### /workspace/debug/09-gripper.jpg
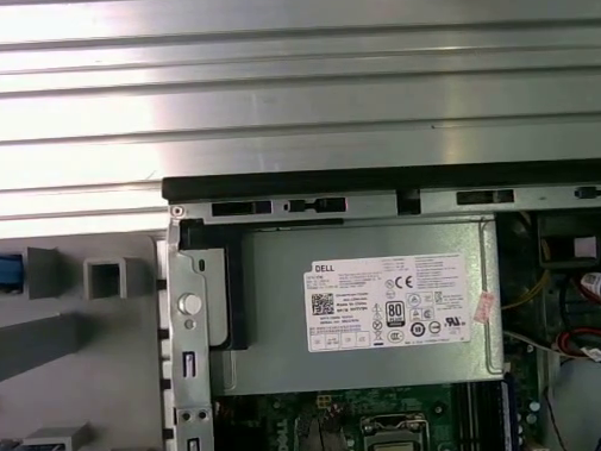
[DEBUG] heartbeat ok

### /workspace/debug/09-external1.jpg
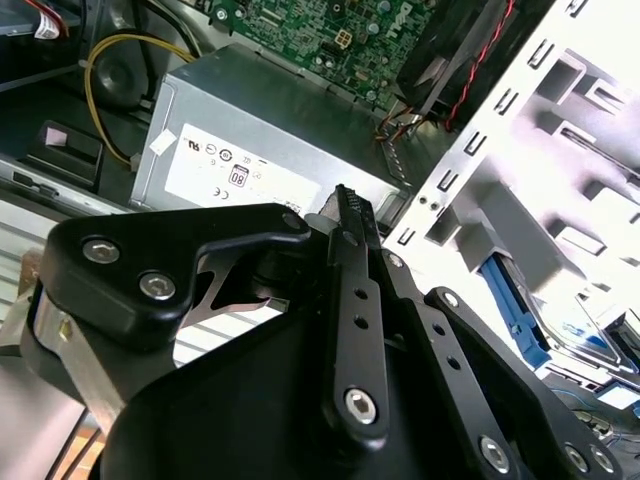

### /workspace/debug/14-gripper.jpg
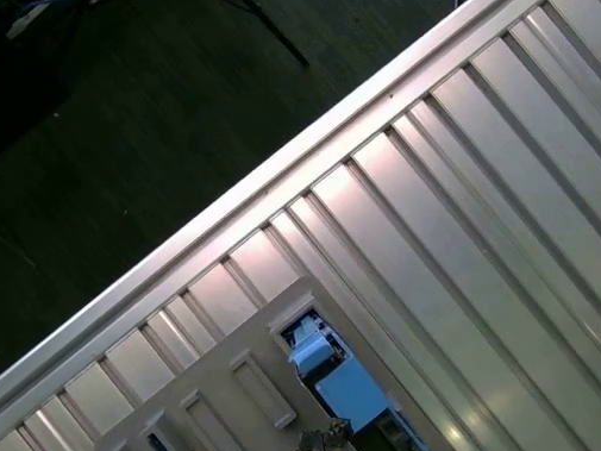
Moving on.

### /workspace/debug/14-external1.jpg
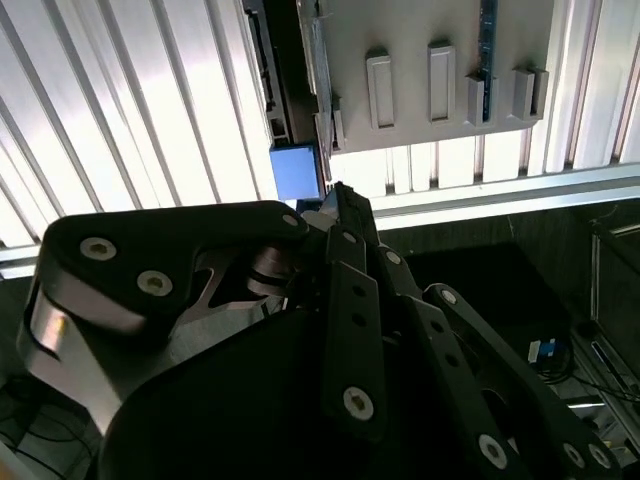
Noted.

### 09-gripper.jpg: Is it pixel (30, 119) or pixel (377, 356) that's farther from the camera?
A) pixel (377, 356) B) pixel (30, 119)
B) pixel (30, 119)

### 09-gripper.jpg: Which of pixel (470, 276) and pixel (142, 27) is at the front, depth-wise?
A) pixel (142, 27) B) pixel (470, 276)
B) pixel (470, 276)

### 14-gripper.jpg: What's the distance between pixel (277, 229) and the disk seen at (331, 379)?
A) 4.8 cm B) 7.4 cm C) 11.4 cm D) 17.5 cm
D) 17.5 cm

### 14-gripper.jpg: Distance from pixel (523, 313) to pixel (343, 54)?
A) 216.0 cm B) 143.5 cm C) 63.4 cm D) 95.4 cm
D) 95.4 cm

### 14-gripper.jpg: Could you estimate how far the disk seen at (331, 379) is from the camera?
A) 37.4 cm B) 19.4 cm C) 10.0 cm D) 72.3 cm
B) 19.4 cm

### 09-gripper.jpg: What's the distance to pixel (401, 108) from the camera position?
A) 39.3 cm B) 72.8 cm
A) 39.3 cm

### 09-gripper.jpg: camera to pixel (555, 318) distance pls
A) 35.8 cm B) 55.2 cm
A) 35.8 cm

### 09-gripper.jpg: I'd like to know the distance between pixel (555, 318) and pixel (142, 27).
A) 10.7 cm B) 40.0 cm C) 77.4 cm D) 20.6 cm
B) 40.0 cm

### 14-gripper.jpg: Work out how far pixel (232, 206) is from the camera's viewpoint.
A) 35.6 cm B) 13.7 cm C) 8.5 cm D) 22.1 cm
A) 35.6 cm

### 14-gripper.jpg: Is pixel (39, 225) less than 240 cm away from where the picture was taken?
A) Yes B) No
A) Yes

